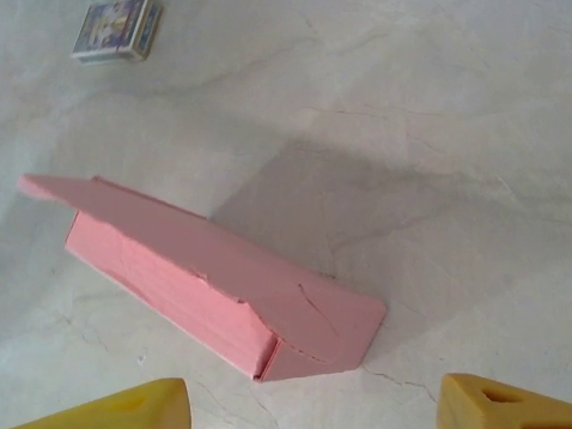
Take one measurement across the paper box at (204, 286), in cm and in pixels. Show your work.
True span ≈ 17.7 cm
Edge pixels: (72, 224), (360, 360)
Span in the image = √((360 - 72)² + (360 - 224)²) = 318 px
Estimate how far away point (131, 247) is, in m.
0.235
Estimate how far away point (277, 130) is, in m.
0.349
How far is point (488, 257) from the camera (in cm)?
25.9
